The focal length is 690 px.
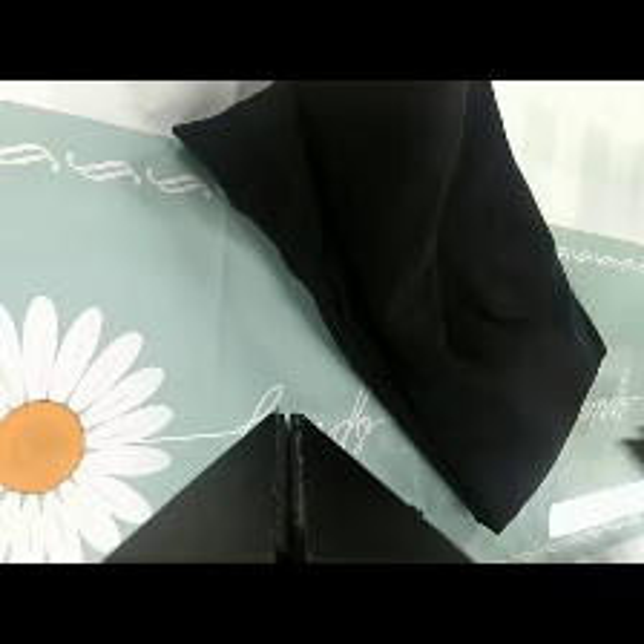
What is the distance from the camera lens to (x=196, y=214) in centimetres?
30.8

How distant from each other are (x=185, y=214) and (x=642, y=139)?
1.373 feet

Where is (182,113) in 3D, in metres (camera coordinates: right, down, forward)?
(-0.051, -0.095, 0.299)

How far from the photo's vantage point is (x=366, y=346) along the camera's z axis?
0.37m

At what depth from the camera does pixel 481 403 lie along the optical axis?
425 millimetres

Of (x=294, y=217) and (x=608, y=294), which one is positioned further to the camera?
(x=608, y=294)

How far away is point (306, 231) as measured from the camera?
33.8 cm

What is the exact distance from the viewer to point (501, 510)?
0.44m

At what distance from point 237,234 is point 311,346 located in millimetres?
72

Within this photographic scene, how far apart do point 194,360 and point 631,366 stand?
411 mm

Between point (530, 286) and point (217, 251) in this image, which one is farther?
point (530, 286)

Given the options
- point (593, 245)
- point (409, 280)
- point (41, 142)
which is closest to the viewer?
point (41, 142)

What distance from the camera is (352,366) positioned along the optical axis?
374 mm

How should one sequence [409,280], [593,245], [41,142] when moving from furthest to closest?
[593,245]
[409,280]
[41,142]

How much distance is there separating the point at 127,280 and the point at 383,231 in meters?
0.14

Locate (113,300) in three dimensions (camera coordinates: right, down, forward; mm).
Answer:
(-78, -14, 287)

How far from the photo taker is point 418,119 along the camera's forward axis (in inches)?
13.73

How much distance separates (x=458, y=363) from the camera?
0.42 metres

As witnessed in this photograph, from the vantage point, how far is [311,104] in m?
0.33

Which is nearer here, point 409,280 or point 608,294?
point 409,280

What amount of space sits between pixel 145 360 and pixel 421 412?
17.3cm

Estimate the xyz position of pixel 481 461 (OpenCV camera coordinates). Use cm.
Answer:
(11.2, 8.0, 42.8)

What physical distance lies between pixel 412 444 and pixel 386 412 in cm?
3.2
